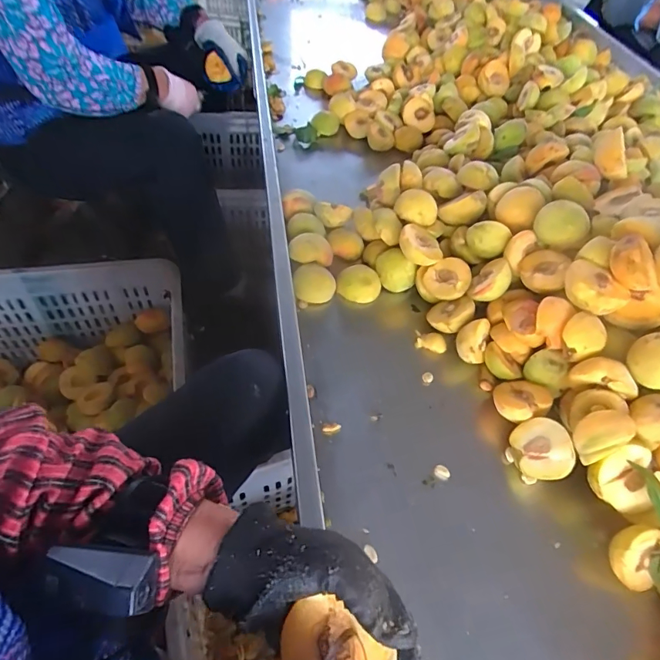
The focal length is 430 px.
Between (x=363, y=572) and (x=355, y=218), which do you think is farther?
(x=355, y=218)

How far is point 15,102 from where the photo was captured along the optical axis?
854 mm

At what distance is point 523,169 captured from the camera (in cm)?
74.7

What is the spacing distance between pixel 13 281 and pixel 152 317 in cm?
24.3

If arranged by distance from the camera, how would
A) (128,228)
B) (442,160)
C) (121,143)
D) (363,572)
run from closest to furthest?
(363,572) → (442,160) → (121,143) → (128,228)

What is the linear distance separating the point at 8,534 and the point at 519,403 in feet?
1.580

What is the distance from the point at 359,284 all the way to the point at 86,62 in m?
0.630

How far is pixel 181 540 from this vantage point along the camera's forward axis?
0.298 metres

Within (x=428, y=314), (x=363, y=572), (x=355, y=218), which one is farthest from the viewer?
(x=355, y=218)

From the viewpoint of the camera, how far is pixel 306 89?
1128 mm

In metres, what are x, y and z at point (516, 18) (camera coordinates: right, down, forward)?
(0.523, -0.872, 1.209)

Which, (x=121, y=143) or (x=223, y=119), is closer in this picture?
(x=121, y=143)

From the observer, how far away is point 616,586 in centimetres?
42.8

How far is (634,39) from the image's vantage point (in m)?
1.615

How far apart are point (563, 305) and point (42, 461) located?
53.3cm

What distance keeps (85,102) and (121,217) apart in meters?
0.439

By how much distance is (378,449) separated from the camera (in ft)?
1.586

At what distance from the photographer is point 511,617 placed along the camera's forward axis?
1.306 ft

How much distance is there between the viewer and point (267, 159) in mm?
714

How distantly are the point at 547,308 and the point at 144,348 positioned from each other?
718 millimetres

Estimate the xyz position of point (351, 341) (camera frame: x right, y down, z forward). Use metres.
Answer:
(0.030, 0.016, 0.591)

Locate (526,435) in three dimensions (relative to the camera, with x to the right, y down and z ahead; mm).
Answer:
(220, 118, 484)

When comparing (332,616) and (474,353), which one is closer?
(332,616)
